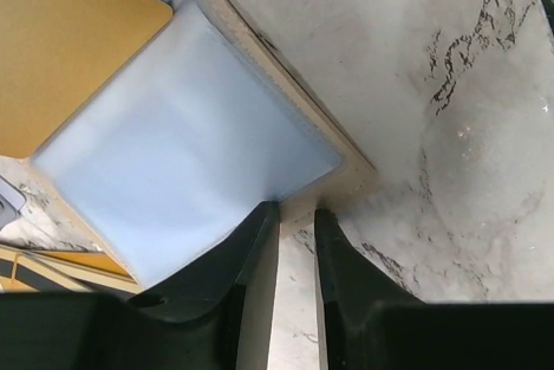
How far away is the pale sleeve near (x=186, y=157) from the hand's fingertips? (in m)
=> Approximately 0.039 m.
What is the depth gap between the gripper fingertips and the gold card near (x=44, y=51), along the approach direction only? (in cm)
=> Approximately 1.4 cm.
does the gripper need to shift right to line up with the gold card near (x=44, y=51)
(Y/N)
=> N.
